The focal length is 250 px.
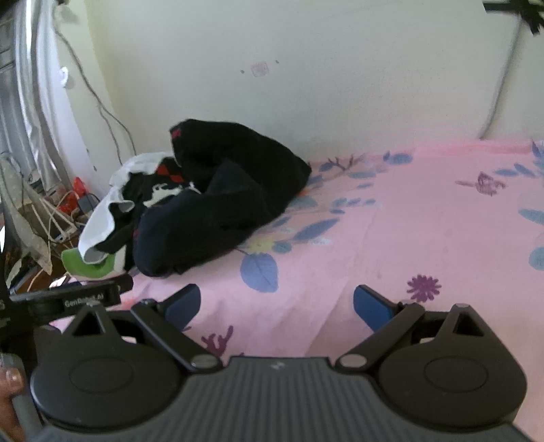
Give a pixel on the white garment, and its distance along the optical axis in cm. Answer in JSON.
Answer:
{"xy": [98, 221], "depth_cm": 33.4}

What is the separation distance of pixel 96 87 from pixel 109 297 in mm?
842

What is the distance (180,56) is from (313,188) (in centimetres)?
45.4

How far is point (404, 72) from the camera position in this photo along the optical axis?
11.85 inches

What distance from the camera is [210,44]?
42.7 cm

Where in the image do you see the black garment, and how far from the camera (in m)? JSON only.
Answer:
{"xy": [217, 204], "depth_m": 0.270}

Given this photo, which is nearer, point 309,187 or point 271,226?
point 271,226

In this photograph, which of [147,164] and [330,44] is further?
[147,164]

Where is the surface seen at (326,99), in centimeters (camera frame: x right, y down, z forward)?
(8.3, -21.0, 39.2)

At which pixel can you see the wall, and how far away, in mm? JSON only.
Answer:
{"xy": [306, 68], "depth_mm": 376}

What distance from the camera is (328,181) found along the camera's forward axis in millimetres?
384

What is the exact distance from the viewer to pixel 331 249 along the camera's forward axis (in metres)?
0.225

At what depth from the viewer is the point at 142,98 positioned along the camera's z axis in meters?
0.607

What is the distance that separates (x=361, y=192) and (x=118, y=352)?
12.08 inches

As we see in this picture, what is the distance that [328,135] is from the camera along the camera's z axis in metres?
0.428

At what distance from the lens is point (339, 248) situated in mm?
222

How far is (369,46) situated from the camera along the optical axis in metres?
0.305

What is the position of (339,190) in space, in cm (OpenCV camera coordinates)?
(8.4, -4.3, 33.8)

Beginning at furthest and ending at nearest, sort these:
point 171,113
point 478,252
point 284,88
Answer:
point 171,113
point 284,88
point 478,252

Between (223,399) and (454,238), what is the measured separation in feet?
0.680
